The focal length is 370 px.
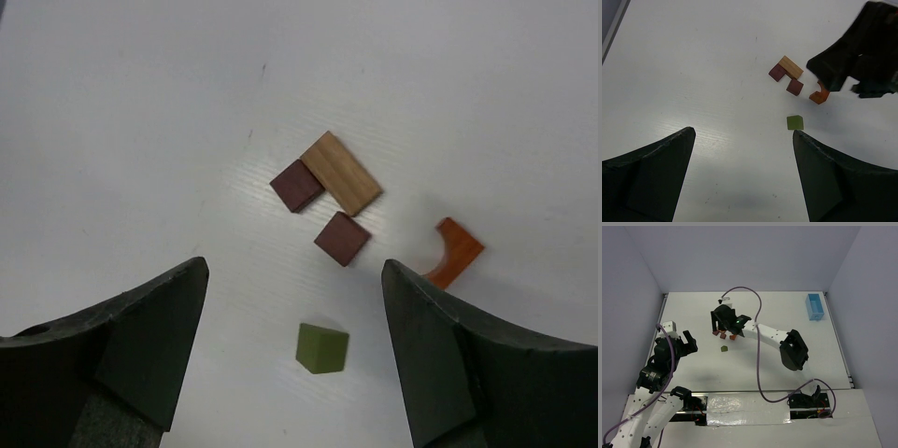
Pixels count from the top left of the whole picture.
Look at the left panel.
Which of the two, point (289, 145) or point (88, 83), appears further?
point (88, 83)

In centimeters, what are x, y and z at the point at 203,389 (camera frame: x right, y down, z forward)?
(-8.6, 14.0, 30.3)

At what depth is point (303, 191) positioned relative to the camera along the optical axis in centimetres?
27.2

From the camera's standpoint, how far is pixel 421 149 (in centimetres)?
26.5

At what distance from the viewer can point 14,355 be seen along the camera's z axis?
5.4cm

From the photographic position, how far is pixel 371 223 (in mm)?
273

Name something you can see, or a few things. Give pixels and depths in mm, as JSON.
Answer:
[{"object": "green block", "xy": [322, 348], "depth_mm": 266}, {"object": "orange arch", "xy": [454, 252], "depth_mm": 232}, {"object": "tan block", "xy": [341, 173], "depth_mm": 265}]

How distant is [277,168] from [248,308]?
0.376 feet

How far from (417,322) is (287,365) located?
0.209m

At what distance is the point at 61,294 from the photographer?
13.43 inches

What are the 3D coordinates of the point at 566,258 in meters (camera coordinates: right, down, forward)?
(0.172, 0.024, 0.241)

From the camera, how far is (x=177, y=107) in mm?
315

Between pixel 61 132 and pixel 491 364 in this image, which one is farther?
pixel 61 132

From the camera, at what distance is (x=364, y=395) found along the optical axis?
271mm

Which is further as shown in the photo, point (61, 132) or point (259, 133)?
point (61, 132)

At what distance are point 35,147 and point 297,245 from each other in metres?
0.280

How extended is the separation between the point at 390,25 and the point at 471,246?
173 mm

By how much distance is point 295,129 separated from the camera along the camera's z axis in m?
0.288
